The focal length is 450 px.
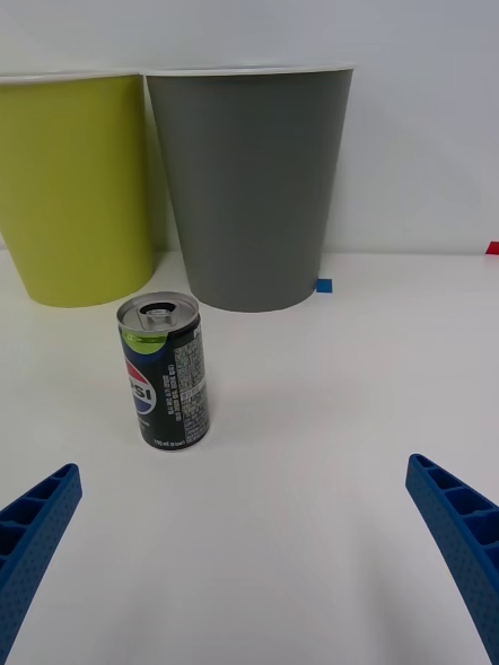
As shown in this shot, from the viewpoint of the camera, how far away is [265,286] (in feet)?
1.536

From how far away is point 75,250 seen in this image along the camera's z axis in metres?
0.466

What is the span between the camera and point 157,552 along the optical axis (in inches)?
9.67

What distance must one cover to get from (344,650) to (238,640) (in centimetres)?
5.0

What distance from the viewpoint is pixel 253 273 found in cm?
45.9

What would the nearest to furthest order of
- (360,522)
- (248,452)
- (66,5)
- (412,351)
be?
(360,522) < (248,452) < (412,351) < (66,5)

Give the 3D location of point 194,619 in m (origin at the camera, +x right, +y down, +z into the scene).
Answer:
(-0.027, 0.143, 0.215)

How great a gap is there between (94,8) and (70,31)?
38 millimetres

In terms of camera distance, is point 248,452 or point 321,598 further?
point 248,452

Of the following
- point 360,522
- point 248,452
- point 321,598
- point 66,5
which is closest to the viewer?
point 321,598

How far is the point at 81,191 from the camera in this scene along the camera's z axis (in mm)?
434

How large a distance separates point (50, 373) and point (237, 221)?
0.222 meters

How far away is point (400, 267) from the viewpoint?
1.895ft

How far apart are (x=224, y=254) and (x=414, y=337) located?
0.205m

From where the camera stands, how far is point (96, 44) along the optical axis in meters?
0.517

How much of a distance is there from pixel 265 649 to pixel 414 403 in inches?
8.44

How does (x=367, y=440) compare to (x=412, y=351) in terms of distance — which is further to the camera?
(x=412, y=351)

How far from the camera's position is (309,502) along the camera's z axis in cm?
27.3

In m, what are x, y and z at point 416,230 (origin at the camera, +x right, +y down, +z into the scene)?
(0.223, -0.136, 0.601)

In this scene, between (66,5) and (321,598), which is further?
(66,5)

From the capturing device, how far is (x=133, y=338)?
0.264 meters

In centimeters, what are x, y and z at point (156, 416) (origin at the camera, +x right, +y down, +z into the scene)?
(-6.2, 5.6, 29.3)

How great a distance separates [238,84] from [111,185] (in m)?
0.172
